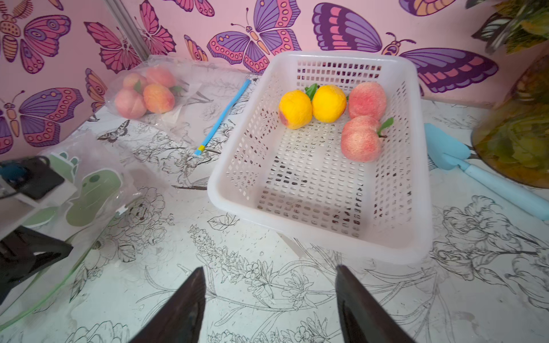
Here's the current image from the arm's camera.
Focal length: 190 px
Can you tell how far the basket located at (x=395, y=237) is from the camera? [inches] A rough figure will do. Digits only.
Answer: 9
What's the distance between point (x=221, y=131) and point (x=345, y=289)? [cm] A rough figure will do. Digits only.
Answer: 43
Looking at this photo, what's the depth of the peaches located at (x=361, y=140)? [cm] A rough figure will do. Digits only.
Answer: 32
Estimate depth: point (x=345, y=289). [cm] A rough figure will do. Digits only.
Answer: 8
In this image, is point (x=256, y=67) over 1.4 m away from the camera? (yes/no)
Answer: no
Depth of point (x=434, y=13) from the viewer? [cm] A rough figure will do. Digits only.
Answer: 36
